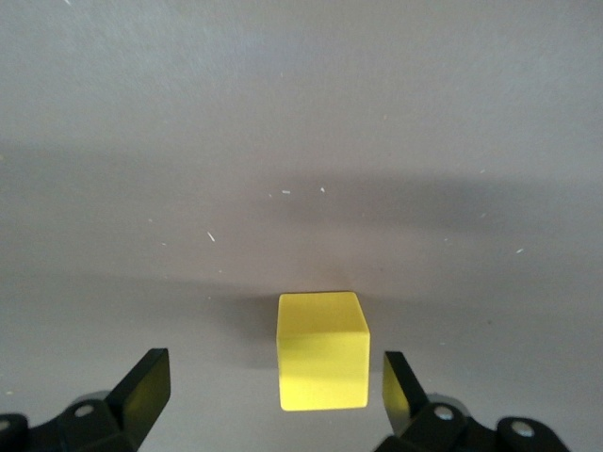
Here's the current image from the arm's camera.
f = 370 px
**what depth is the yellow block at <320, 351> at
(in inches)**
Around 8 inches.

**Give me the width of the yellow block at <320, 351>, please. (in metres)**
Approximately 0.05 metres.

